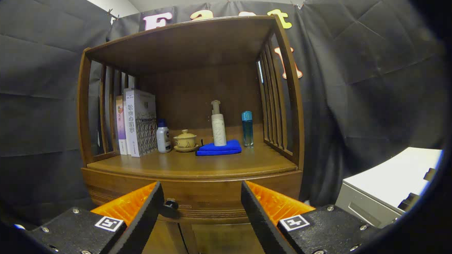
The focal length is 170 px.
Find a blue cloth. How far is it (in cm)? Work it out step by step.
Pixel: (209, 150)
Endpoints: (195, 153), (239, 145)
Span in the image = √((239 - 195)² + (153 - 145)²) = 45 px
Actual span ≈ 14.1 cm
Distance = focal length × actual span / span in the image = 170 × 14.1 / 45 = 53.3 cm
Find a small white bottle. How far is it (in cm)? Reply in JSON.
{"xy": [216, 117], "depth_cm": 59.4}
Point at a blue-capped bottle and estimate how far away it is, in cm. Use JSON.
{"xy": [248, 138], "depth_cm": 56.9}
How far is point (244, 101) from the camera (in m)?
0.667
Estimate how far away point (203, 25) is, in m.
0.364
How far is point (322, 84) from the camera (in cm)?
98.5
